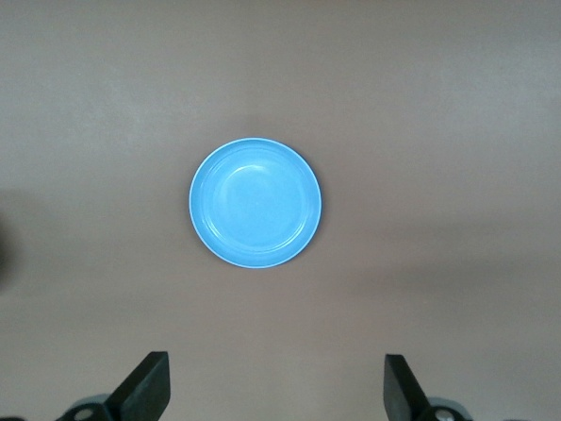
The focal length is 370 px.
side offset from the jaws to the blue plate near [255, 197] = Left by 2.4 inches
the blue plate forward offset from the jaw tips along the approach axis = 16.2 inches
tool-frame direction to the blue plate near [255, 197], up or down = Up
